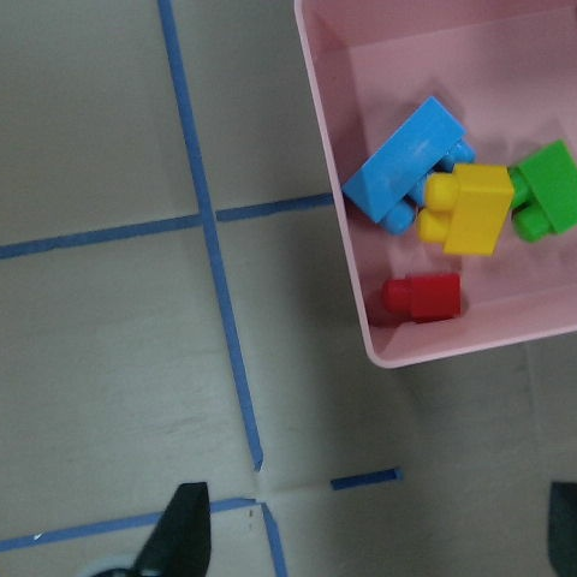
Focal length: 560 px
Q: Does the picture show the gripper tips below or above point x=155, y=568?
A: In the picture, the gripper tips are above point x=155, y=568.
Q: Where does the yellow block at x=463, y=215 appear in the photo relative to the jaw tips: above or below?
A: In the photo, the yellow block at x=463, y=215 is above the jaw tips.
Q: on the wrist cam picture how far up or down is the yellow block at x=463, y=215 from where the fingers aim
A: Looks like 3.4 inches up.
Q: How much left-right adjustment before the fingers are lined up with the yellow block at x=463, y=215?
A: 3.1 inches right, more or less.
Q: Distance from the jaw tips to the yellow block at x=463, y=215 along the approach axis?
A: Roughly 10.1 inches ahead of the tips.
